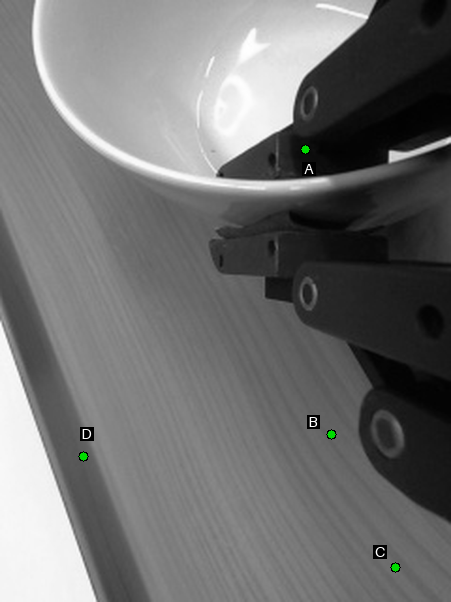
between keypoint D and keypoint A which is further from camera keypoint D
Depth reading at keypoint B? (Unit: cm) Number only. 12.0
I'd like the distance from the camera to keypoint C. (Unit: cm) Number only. 11.1
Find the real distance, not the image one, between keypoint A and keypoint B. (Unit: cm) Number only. 8.2
